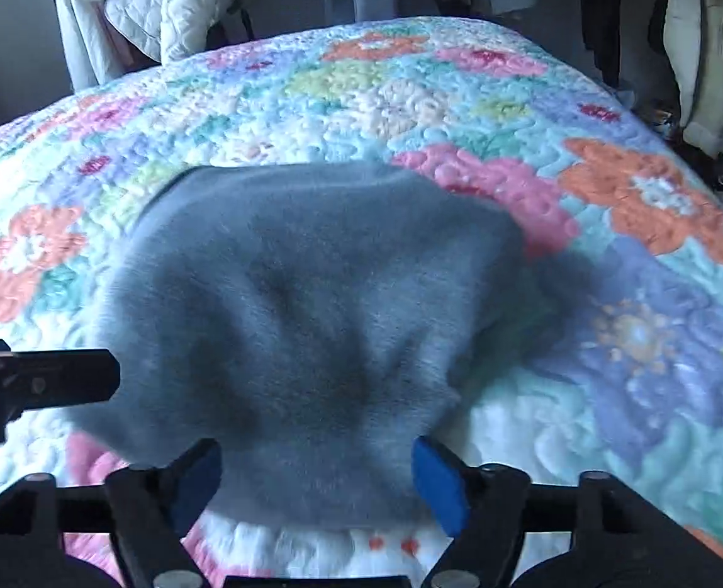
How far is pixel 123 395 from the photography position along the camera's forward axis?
186 mm

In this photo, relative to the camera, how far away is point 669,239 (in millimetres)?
285

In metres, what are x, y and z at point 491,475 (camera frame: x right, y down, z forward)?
(0.028, 0.037, 0.090)

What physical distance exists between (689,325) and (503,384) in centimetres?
13.0

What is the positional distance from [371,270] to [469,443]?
0.312 feet

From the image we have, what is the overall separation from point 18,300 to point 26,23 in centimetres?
145.9

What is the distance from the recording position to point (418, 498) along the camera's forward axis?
0.178 meters

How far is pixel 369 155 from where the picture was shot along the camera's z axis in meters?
0.400

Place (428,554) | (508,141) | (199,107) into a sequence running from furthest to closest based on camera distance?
(199,107) > (508,141) > (428,554)

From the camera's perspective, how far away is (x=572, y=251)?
28.7 cm

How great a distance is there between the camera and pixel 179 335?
0.205m

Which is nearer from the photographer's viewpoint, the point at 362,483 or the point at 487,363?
the point at 362,483

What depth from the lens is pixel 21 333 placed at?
0.962 ft

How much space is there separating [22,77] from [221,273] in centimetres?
166.2

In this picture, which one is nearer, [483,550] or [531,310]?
[483,550]

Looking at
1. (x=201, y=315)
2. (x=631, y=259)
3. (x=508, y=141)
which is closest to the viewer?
(x=201, y=315)

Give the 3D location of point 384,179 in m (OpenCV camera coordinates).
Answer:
(0.014, -0.065, 0.260)

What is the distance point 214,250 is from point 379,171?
4.39 inches

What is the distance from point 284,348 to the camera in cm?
21.4

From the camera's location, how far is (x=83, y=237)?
37.6 centimetres

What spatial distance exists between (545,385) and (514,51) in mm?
596

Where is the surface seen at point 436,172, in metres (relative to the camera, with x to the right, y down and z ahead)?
(0.061, -0.098, 0.368)

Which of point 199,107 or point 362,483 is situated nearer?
point 362,483
